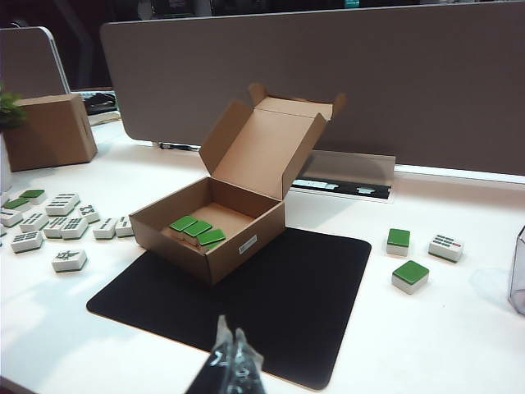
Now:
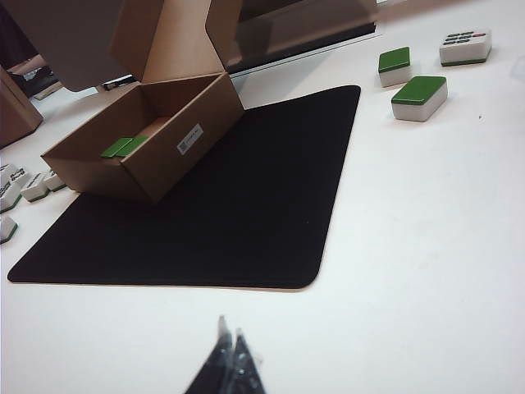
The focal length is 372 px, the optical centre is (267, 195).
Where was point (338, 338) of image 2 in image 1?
out of view
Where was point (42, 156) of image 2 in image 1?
[130, 215]
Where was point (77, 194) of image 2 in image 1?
[143, 249]
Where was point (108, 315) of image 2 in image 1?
[179, 366]
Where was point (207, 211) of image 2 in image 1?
[253, 307]
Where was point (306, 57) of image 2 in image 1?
[335, 197]
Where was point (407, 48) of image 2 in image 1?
[409, 233]
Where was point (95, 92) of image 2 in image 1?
[149, 145]
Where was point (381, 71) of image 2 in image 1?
[388, 243]
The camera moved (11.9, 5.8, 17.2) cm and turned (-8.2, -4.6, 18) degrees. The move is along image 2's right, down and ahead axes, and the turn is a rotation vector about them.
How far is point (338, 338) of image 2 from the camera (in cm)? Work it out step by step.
In image 1: out of view, so can't triangulate
Depth by eye ≈ 21.7 cm
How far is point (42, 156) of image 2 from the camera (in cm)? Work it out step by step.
In image 1: (130, 215)
Lens distortion: small
With the camera's turn undone = (130, 215) rotated by (8.2, 4.6, -18) degrees = (167, 198)
Parallax in x = 167 - 42 = 125 px
Pixels from centre = 167 - 267 = -100 px
Depth = (focal length × move right - pixels from centre × move ahead) / parallax = (372 × 11.9 - (-100) × 17.2) / 125 = (4426.8 - (-1720)) / 125 = 6146.8 / 125 = 49.2 cm
